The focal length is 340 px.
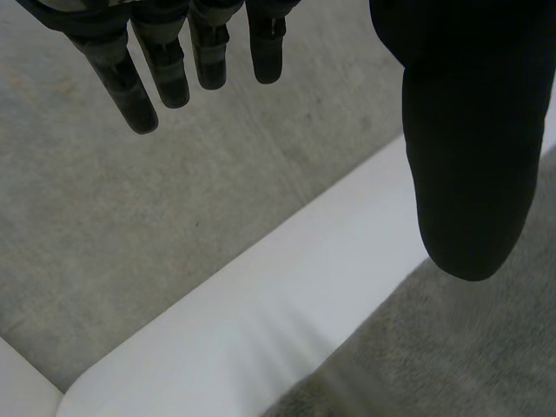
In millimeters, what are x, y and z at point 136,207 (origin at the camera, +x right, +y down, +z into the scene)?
(-252, -8, 604)

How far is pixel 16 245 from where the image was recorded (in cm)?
54.7

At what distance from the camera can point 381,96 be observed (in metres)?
0.753

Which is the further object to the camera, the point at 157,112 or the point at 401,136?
the point at 401,136

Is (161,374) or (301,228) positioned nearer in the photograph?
(161,374)

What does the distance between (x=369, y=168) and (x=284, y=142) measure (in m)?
0.191

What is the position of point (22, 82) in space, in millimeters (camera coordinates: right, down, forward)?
(-396, -199, 522)

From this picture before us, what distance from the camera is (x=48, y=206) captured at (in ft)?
1.822

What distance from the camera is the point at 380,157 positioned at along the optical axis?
0.737m

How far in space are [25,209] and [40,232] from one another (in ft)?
0.138

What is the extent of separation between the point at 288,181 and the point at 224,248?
188mm

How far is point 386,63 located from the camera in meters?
0.747

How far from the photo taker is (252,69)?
0.644m

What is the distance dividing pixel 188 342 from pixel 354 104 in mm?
566

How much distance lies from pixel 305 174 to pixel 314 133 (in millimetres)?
87

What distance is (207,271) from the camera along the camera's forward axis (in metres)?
0.661

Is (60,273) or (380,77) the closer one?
(60,273)

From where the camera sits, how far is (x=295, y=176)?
704mm

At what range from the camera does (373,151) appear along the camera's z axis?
76.1 cm

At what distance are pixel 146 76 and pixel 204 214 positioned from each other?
259mm

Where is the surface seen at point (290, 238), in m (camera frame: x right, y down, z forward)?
(0.022, 0.051, 0.639)
